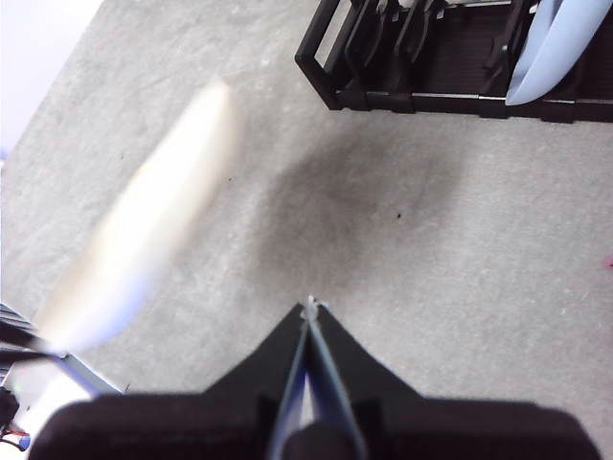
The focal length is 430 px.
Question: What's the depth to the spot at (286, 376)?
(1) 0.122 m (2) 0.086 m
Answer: 2

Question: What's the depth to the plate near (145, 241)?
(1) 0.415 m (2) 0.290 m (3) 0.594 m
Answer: 2

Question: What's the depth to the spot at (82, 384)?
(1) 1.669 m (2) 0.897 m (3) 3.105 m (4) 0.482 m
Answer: 4

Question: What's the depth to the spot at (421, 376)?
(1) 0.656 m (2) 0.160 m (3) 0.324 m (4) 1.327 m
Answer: 3

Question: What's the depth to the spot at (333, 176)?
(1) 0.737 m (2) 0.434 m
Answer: 2

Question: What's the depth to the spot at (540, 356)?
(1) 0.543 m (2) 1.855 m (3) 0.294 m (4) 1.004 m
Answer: 3

